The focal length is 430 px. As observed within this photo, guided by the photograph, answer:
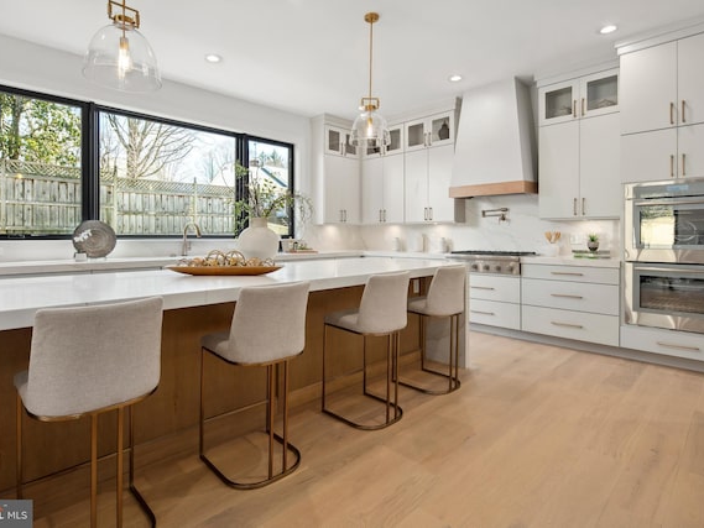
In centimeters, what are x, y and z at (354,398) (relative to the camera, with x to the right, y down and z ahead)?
(1, 88, 279)

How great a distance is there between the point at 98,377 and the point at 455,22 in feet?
11.1

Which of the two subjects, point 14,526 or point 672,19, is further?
point 672,19

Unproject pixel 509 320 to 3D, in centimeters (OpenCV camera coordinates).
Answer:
(163, 59, 449)

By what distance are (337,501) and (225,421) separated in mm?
771

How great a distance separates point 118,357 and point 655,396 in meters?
3.24

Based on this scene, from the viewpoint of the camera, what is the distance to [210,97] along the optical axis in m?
4.77

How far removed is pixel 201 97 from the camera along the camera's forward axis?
4.69 metres

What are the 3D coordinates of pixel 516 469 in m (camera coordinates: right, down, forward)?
(0.75, 0.93, 1.97)

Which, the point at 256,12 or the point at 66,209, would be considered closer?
the point at 256,12

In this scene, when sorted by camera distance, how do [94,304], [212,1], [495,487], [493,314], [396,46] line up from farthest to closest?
1. [493,314]
2. [396,46]
3. [212,1]
4. [495,487]
5. [94,304]

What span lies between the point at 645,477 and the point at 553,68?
375cm

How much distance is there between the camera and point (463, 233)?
5462 mm

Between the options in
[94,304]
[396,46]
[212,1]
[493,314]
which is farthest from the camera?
[493,314]

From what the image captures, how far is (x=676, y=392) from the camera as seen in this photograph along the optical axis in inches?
118

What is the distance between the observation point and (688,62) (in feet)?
11.2

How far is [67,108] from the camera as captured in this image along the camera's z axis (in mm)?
3854

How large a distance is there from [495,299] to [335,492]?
3.28 metres

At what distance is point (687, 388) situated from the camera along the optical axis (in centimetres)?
308

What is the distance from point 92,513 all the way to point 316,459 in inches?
38.4

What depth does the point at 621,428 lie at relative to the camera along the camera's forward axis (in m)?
2.41

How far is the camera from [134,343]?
134cm

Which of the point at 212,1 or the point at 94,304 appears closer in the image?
the point at 94,304
